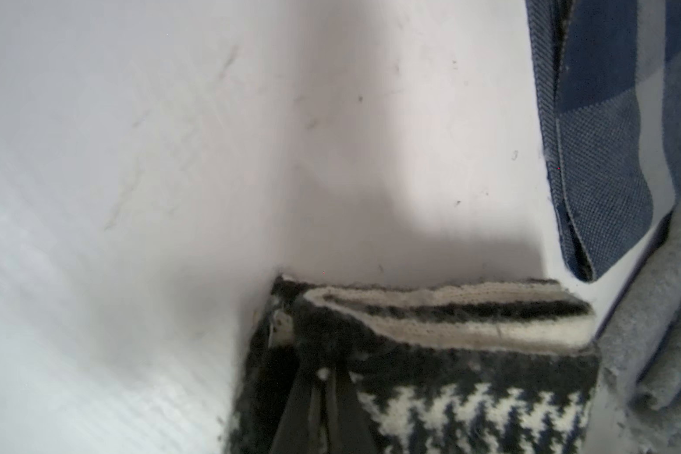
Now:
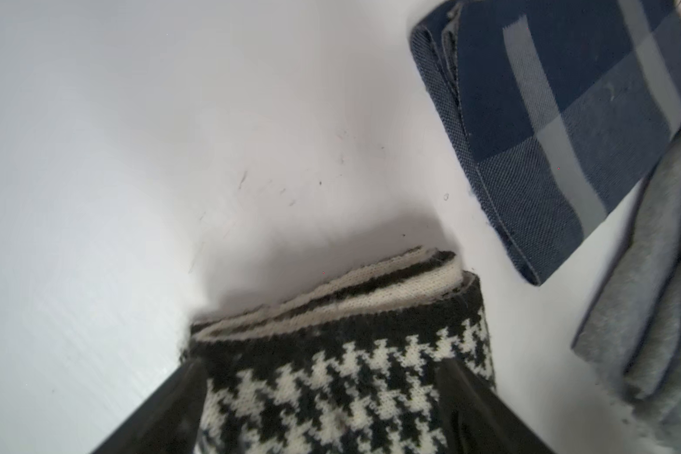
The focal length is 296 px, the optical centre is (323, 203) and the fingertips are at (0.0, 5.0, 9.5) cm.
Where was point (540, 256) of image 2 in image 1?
[601, 247]
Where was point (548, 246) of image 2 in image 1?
[614, 236]
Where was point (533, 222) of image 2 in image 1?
[603, 205]
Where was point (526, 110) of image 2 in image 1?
[635, 49]
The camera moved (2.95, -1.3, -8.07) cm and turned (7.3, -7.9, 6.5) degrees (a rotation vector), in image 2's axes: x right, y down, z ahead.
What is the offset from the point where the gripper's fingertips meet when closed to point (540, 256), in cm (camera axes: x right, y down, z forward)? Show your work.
Same point in image 1: (601, 247)
Lens distortion: small
Corrected for the turn = (601, 247) rotated by (-7.3, 7.9, -6.5) degrees = (705, 256)
Parallax in x = 705 − 540 = 165 px
Pixels from centre = 705 − 323 = 382 px
Depth = (focal length × move right − pixels from centre × move ahead) / parallax = (296 × 2.95 − 382 × (-8.07)) / 165 = (873.2 − (-3082.74)) / 165 = 3955.94 / 165 = 24.0 cm
Right of the camera ≈ 17.7 cm
Down from the camera ≈ 4.0 cm
Offset = (right, down, depth) − fingertips = (17.7, 4.0, 24.0) − (0.0, 5.0, 9.5) = (17.7, -1.0, 14.5) cm
Between the fingers? no
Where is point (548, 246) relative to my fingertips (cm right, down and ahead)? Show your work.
Same point in image 1: (614, 236)
Lens distortion: small
Corrected for the turn = (614, 236) rotated by (-7.3, 7.9, -6.5) degrees = (719, 241)
Parallax in x = 719 − 548 = 171 px
Pixels from centre = 719 − 323 = 396 px
Depth = (focal length × move right − pixels from centre × move ahead) / parallax = (296 × 2.95 − 396 × (-8.07)) / 171 = (873.2 − (-3195.72)) / 171 = 4068.92 / 171 = 23.8 cm
Right of the camera ≈ 18.2 cm
Down from the camera ≈ 3.2 cm
Offset = (right, down, depth) − fingertips = (18.2, 3.2, 23.8) − (0.0, 5.0, 9.5) = (18.2, -1.8, 14.3) cm
Between the fingers? no
